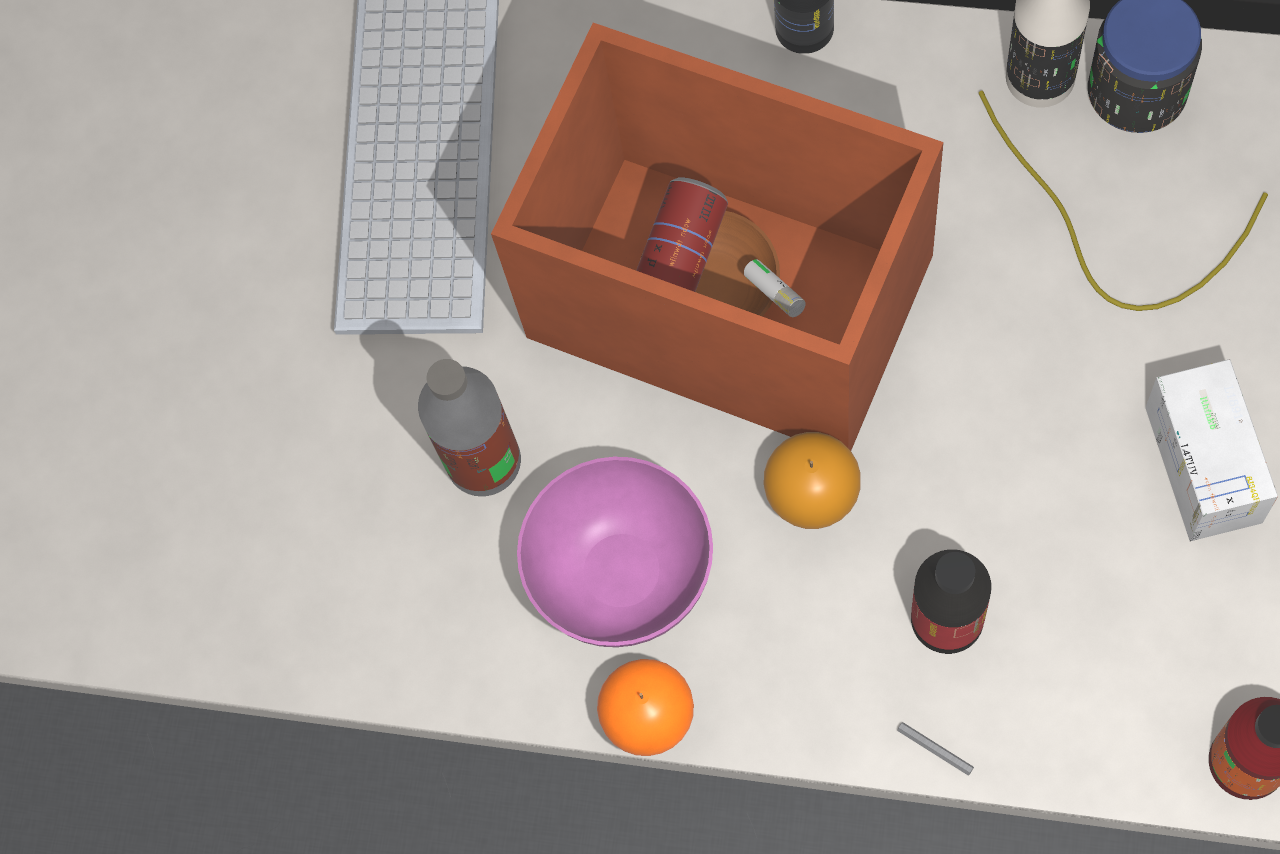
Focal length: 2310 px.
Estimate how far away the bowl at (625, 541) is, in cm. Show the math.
Actual span ≈ 15.9 cm
Opposite edges: (547, 620), (684, 483)
Span in pixels = √((684 - 547)² + (620 - 483)²) = 194 px
Distance from the camera = focal length · actual span / span in pixels = 2310 · 15.9 / 194 = 189.3 cm
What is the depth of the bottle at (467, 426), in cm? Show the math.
Actual span ≈ 6.3 cm
Opposite edges: (433, 444), (503, 409)
Span in pixels = √((503 - 433)² + (444 - 409)²) = 78 px
Distance from the camera = focal length · actual span / span in pixels = 2310 · 6.3 / 78 = 186.6 cm
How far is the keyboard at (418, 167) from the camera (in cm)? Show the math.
Actual span ≈ 13.1 cm
Opposite edges: (346, 164), (490, 171)
Span in pixels = √((490 - 346)² + (171 - 164)²) = 144 px
Distance from the camera = focal length · actual span / span in pixels = 2310 · 13.1 / 144 = 210.1 cm
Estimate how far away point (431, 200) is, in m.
2.047
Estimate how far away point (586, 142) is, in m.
1.921
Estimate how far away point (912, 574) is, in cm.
191.2
